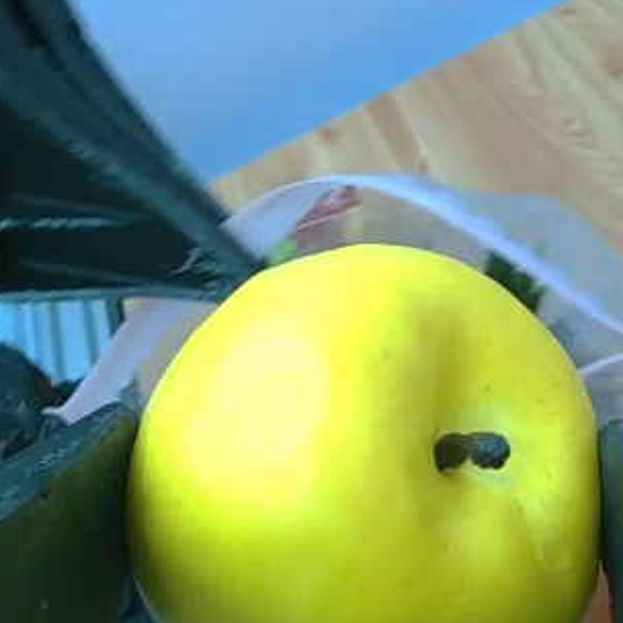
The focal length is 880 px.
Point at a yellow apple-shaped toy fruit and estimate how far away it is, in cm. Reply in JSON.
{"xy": [365, 468], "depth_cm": 11.2}
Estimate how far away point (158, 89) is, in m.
0.739
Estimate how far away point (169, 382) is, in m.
0.130
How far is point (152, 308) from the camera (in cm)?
26.0
